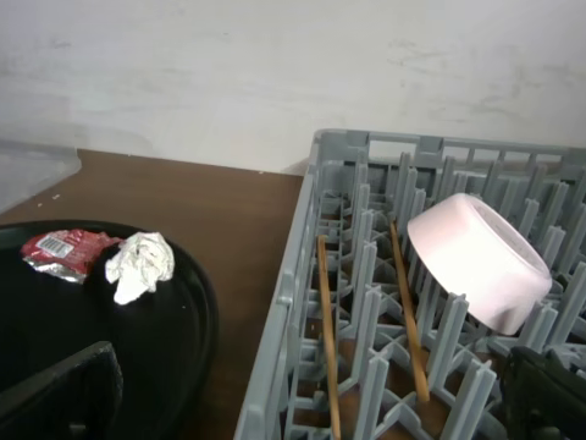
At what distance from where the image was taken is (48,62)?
665mm

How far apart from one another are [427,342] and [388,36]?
0.407 meters

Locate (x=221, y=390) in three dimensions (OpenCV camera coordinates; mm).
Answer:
(-53, 126, 295)

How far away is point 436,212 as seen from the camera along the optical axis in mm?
312

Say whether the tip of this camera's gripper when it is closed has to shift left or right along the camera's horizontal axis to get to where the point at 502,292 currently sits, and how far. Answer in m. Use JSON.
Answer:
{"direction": "right", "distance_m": 0.144}

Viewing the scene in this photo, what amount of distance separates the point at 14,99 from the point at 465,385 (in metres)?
0.832

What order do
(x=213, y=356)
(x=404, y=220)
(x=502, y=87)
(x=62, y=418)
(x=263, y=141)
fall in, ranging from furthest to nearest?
1. (x=263, y=141)
2. (x=502, y=87)
3. (x=404, y=220)
4. (x=213, y=356)
5. (x=62, y=418)

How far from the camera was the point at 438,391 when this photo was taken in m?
0.277

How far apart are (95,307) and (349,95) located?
16.78 inches

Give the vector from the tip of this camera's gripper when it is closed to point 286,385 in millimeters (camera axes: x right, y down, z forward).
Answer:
(-7, 65, 143)

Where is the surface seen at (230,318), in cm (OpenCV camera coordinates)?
(-5.7, 8.9, 36.2)

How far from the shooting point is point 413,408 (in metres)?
0.268

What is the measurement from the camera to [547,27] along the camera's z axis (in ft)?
1.566

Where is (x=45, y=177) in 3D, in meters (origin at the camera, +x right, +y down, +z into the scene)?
(-0.361, -0.062, 0.587)

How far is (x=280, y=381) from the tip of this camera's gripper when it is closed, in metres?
0.118

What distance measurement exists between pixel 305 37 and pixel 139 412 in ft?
1.620

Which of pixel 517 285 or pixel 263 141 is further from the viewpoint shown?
pixel 263 141

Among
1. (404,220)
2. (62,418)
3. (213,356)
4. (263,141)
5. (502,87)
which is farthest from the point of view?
(263,141)

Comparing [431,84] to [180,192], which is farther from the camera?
[180,192]

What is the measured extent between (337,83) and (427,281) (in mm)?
359

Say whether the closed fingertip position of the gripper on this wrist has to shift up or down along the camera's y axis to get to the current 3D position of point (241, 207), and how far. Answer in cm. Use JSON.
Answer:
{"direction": "up", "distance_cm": 5.3}

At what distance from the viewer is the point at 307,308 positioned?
13.44 inches

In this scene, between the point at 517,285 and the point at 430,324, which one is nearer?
the point at 517,285

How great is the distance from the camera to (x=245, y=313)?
1.214 ft

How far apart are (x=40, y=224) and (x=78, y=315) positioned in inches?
6.24

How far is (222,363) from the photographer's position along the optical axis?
31.7cm

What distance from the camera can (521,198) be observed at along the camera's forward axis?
0.499 m
